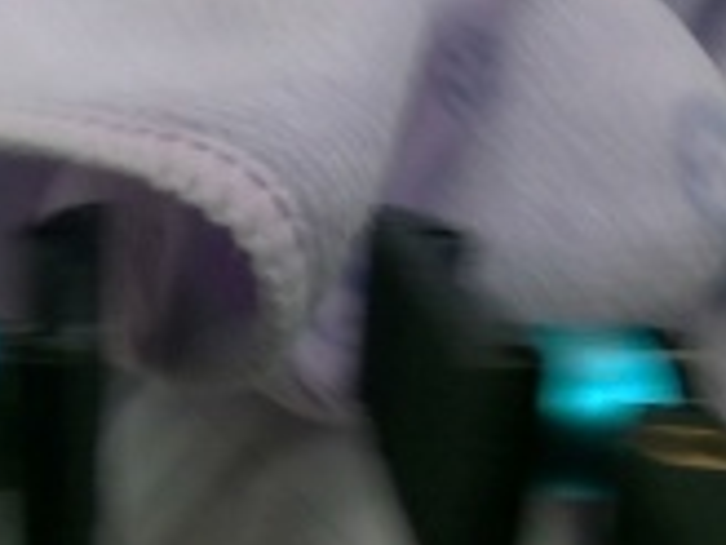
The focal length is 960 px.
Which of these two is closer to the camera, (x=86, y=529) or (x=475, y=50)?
(x=86, y=529)

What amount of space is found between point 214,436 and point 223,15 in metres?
0.054

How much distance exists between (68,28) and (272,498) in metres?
0.065

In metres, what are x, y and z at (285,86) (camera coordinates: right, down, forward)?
(-0.008, -0.019, 0.097)

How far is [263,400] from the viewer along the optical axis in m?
0.130

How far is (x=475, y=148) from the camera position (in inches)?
4.88

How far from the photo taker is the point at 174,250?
9.1 cm

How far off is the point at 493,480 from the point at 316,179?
0.099ft

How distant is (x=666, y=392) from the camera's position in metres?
0.081

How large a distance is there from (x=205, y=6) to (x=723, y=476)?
7.4 centimetres

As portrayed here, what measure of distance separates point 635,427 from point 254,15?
61mm

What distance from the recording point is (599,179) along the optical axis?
11.8cm

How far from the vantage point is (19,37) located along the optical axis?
10.9 cm

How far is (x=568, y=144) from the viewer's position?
0.395ft

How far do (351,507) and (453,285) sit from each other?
52mm

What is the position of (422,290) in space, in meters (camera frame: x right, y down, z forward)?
(0.005, 0.001, 0.087)

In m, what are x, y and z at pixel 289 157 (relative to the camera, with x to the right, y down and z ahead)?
(-0.007, -0.011, 0.089)

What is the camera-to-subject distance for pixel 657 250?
4.52 inches

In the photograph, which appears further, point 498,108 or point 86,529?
point 498,108

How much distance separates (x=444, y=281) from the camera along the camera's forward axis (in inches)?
3.47
